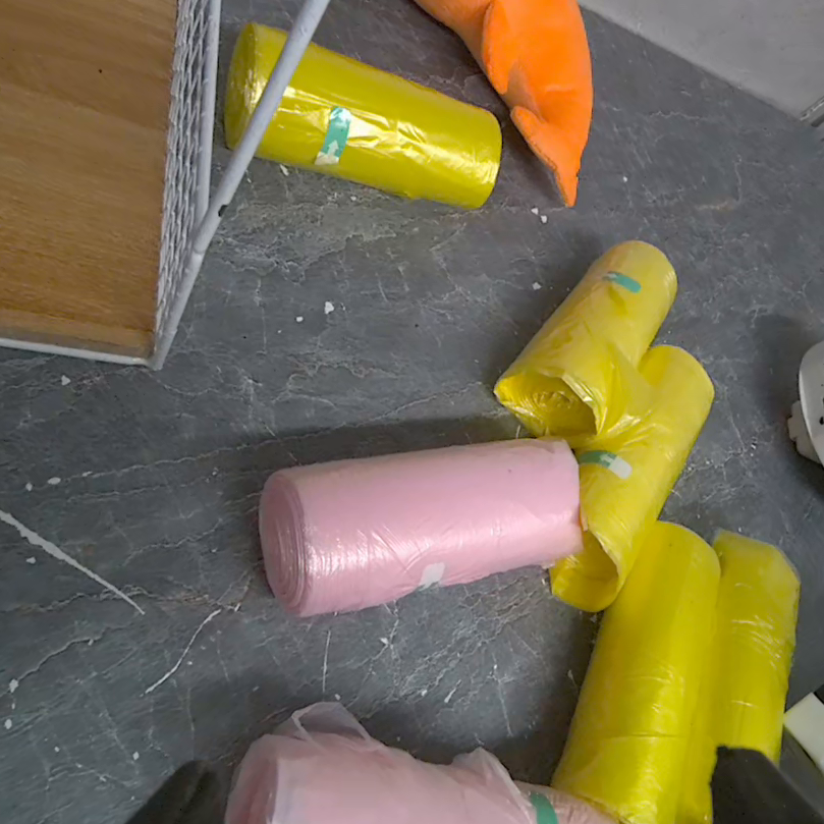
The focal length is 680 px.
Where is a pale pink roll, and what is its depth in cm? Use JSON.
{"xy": [375, 529], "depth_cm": 24.0}
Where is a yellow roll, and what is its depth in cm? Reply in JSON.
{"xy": [626, 750], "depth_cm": 26.8}
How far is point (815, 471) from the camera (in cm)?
50.4
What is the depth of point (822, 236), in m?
0.665
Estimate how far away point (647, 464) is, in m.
0.323
